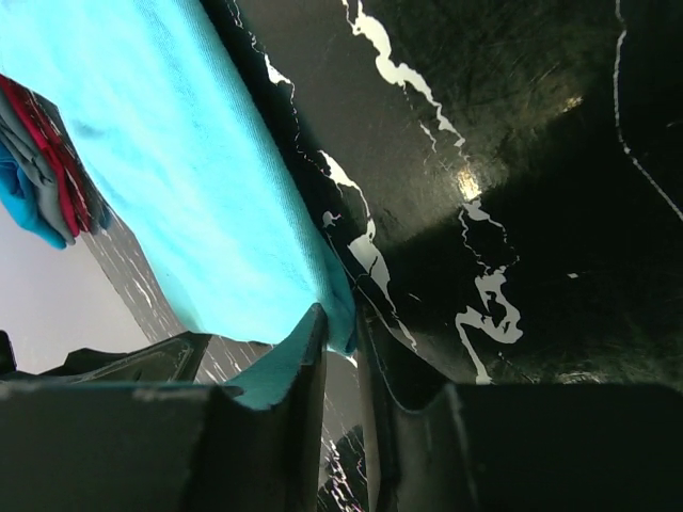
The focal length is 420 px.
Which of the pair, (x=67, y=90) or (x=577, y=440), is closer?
(x=577, y=440)

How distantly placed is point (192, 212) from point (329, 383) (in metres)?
0.105

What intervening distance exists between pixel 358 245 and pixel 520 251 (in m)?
0.055

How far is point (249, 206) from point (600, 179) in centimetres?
10.8

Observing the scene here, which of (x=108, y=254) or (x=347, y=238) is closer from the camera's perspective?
(x=347, y=238)

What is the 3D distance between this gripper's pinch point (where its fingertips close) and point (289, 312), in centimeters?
3.0

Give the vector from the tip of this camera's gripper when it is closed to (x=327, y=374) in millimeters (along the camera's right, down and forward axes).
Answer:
(-7, 37, 57)

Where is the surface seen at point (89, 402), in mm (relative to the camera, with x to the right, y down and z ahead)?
(-21, 12, 34)

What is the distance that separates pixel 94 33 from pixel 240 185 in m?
0.081

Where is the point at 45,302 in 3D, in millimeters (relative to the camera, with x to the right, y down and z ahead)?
(-488, 68, 672)

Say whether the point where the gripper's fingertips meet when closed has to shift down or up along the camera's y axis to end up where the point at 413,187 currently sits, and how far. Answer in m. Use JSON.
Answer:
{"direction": "up", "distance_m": 0.038}

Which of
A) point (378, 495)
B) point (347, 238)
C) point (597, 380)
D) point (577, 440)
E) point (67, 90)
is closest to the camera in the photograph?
point (577, 440)

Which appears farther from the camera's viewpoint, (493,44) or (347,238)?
(347,238)

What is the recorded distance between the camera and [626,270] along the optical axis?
3.02 inches

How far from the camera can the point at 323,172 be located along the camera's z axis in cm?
12.8

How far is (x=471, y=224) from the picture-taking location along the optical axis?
3.85 inches

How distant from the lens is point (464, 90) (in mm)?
82

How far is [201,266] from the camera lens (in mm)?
212

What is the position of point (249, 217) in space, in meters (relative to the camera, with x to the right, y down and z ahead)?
(-0.035, -0.016, 0.150)

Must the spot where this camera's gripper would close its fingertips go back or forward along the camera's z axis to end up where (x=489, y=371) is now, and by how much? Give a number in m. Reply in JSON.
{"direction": "back", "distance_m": 0.031}

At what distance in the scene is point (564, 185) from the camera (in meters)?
0.077

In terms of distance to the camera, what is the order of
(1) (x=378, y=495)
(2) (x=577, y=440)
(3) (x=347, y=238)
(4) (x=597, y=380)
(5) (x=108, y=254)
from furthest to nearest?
(5) (x=108, y=254)
(3) (x=347, y=238)
(4) (x=597, y=380)
(1) (x=378, y=495)
(2) (x=577, y=440)

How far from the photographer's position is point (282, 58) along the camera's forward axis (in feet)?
0.380

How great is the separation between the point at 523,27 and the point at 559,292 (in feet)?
0.174

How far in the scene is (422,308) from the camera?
126 millimetres

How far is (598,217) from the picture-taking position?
0.249 feet
